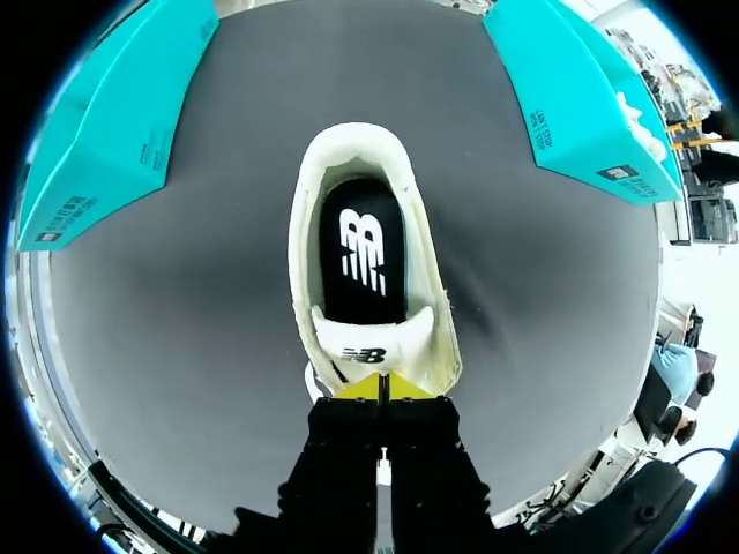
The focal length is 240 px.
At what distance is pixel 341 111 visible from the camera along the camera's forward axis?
183 mm

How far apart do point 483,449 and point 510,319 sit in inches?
7.38

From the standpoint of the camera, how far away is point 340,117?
183 mm

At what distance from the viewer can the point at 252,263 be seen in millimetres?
186

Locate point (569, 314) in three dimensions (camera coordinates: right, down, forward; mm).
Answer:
(246, 40, 254)

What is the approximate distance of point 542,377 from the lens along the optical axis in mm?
256

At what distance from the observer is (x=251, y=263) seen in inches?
7.30

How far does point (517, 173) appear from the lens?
21.9 centimetres

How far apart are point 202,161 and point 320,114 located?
0.125 metres

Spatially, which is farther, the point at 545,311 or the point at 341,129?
the point at 545,311

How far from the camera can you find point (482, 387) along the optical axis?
238 millimetres

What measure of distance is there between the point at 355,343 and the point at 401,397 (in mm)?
33

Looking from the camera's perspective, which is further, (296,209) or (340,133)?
(296,209)

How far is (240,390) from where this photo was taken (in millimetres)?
194

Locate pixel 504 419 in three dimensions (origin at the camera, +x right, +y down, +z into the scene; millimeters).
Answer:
(154, 175, 252)

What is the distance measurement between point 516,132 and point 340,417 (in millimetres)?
316

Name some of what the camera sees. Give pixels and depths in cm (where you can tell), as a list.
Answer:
- shoe tongue (372, 347)
- black insole (361, 260): 16.2 cm

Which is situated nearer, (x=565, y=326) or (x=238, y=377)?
(x=238, y=377)
